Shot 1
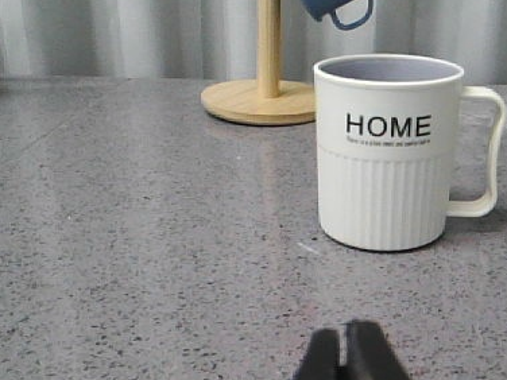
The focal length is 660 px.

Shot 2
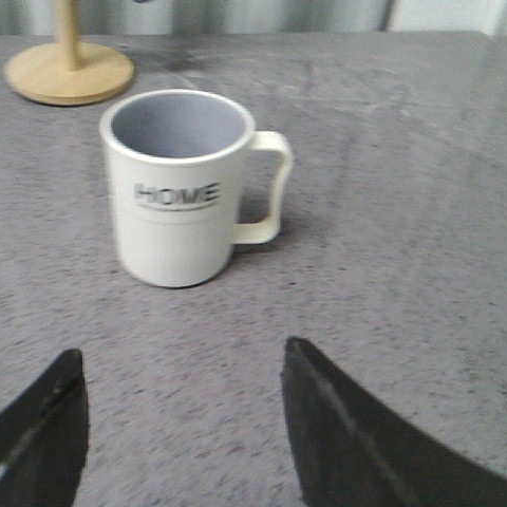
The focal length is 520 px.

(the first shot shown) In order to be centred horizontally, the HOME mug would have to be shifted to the left.
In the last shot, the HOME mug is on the left.
